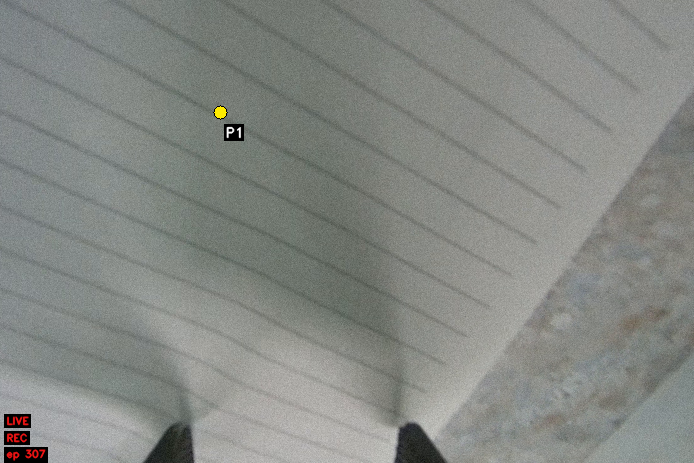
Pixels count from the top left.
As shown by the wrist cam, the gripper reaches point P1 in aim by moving up.
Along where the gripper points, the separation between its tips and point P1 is 13 millimetres.
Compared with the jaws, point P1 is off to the left.
